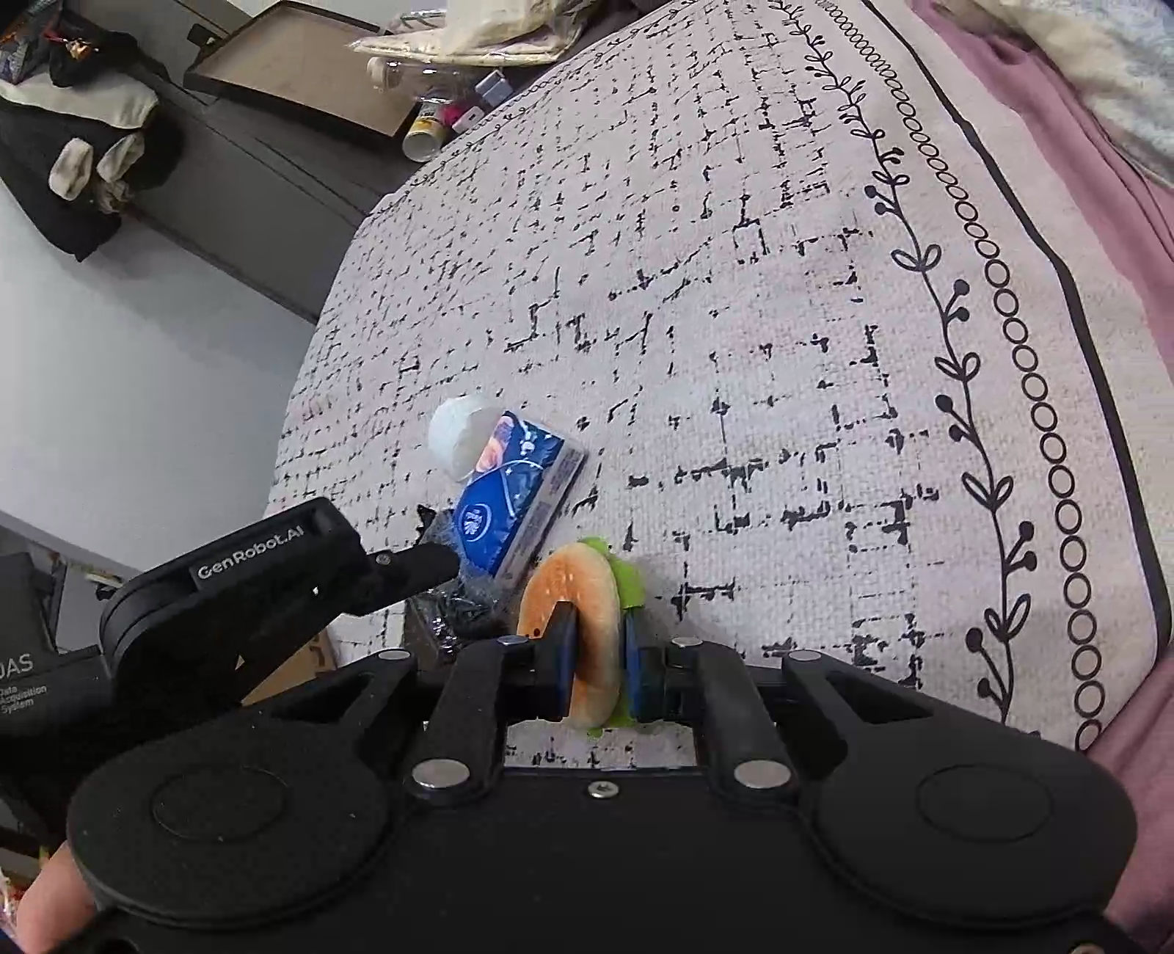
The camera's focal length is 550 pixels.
The actual length of the blue tissue pack at pixel 527,465 is close to 6.7 cm.
Between the blue tissue pack at pixel 527,465 and the white roll at pixel 462,425, the distance is 5.3 cm.
The blue tissue pack at pixel 527,465 lies at roughly 22.9 cm from the camera.
